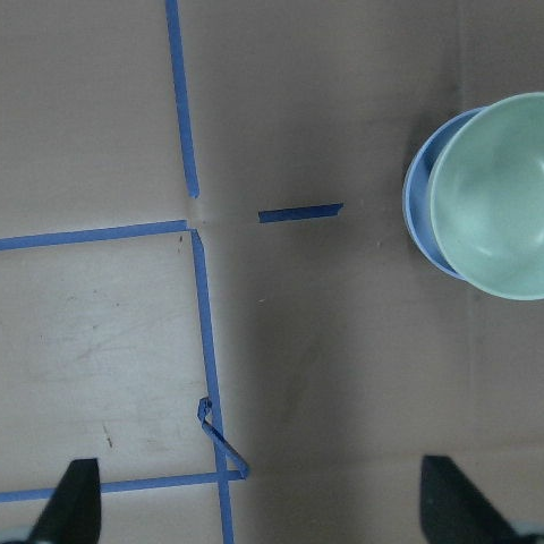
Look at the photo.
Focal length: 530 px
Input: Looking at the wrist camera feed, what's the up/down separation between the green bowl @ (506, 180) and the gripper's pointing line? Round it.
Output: up by 0.10 meters
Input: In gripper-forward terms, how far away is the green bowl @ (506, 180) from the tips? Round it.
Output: 0.29 meters
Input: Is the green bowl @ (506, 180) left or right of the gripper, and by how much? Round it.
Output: right by 0.22 meters
